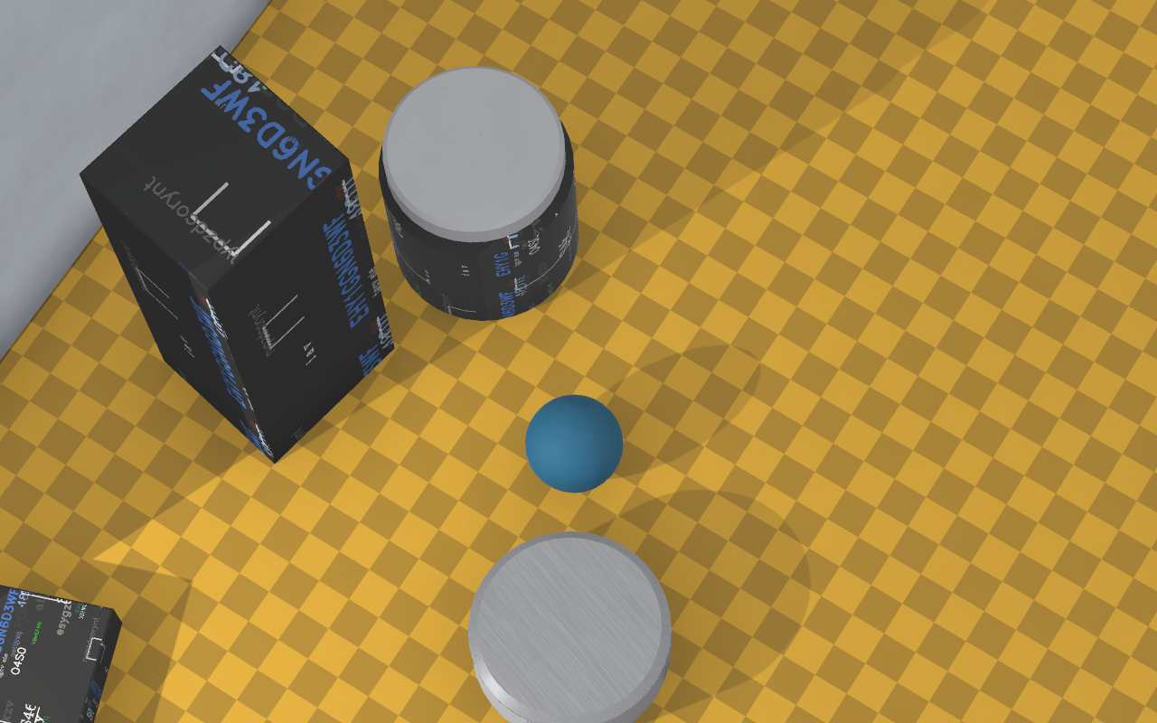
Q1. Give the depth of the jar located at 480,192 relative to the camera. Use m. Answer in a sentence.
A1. Along the camera's viewing axis, the jar located at 480,192 is 1.21 m out.

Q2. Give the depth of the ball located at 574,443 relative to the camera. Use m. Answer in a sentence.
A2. Along the camera's viewing axis, the ball located at 574,443 is 1.24 m out.

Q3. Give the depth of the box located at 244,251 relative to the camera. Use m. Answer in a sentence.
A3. Along the camera's viewing axis, the box located at 244,251 is 1.10 m out.

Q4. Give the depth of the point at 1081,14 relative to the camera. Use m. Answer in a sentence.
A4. Along the camera's viewing axis, the point at 1081,14 is 1.35 m out.

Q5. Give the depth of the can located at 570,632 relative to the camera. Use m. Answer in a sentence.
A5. Along the camera's viewing axis, the can located at 570,632 is 1.21 m out.

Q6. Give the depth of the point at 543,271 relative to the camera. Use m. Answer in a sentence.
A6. Along the camera's viewing axis, the point at 543,271 is 1.27 m out.

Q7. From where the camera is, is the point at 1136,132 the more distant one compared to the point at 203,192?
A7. yes

